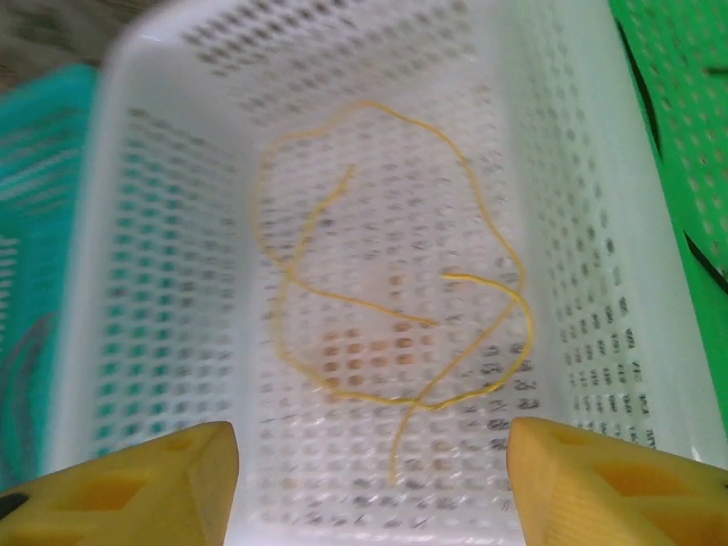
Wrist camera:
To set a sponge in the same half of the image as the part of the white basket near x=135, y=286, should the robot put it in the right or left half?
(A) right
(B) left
B
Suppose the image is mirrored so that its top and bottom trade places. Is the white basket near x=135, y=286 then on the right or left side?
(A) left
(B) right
A
